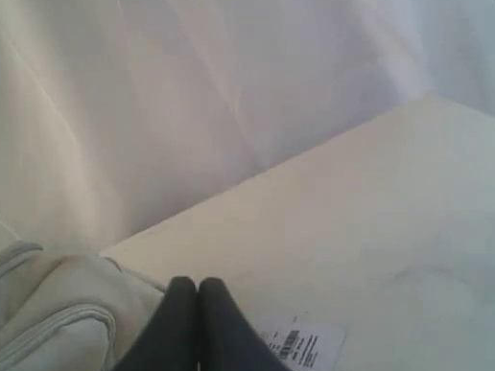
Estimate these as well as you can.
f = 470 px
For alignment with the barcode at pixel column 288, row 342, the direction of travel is right.
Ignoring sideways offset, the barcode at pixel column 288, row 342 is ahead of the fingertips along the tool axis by twenty-three centimetres.
